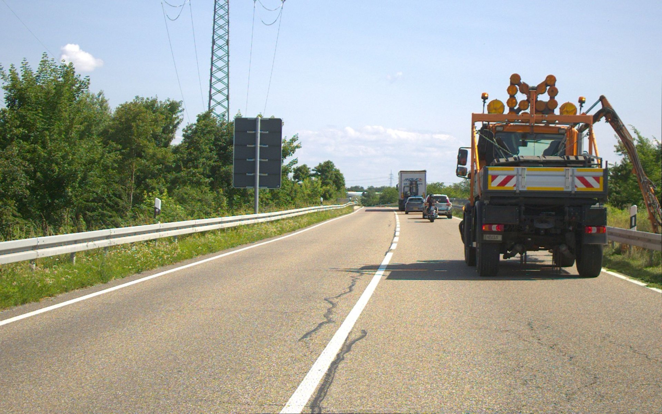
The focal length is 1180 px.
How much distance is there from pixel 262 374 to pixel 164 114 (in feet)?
150

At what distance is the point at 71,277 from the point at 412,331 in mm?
6436

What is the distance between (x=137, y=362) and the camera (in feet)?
34.6

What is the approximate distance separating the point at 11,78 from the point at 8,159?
7365 mm

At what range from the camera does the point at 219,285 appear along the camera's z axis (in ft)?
61.5

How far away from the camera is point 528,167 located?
67.2 feet

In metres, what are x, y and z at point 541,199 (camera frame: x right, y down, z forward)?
(3.99, -0.05, 22.11)

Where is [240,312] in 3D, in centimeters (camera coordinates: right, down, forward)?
(-110, 136, 1478)

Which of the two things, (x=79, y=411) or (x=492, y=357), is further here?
(x=492, y=357)

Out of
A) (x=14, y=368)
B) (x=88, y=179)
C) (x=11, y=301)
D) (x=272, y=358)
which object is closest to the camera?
(x=14, y=368)

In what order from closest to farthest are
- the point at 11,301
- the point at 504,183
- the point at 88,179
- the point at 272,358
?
1. the point at 272,358
2. the point at 11,301
3. the point at 504,183
4. the point at 88,179

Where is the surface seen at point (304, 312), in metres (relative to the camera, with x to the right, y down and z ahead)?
(-0.30, 1.38, 15.03)

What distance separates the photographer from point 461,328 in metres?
13.3

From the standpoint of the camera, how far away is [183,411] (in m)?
8.21

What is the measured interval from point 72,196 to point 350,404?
3123 cm

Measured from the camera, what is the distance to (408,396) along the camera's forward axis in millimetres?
8836

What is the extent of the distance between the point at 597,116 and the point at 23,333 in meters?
13.4

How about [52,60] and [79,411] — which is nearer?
[79,411]

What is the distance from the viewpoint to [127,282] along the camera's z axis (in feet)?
62.6

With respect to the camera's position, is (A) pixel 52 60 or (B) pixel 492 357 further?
(A) pixel 52 60

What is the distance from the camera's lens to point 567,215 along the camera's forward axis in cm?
2102

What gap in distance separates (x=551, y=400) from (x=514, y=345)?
3.07 m

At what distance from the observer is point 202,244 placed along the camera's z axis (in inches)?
1068
